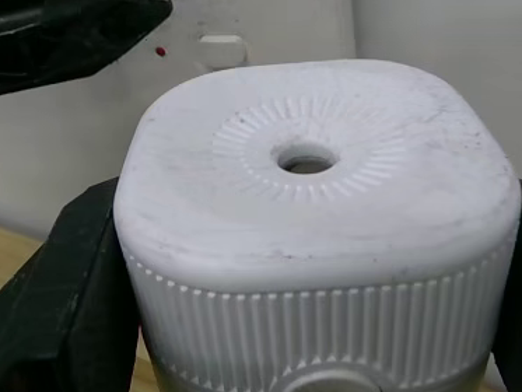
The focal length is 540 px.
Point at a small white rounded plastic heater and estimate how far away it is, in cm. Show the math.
Pixel: (318, 213)
Edges: (128, 262), (508, 262)
Size in pixels = 508 - 128 = 380 px
True size ≈ 4.8 cm
Depth = focal length · true size / size in pixels = 540 · 4.8 / 380 = 6.8 cm
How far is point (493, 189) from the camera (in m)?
0.07
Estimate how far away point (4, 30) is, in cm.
14.7
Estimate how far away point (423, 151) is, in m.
0.08
